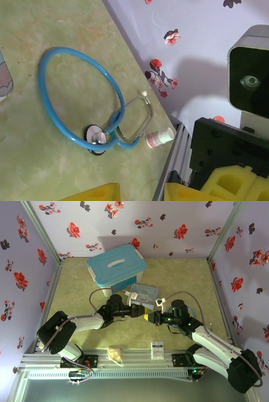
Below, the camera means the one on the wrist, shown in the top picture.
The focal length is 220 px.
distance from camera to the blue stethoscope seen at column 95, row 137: 0.32m.
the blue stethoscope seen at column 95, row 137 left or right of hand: Left.
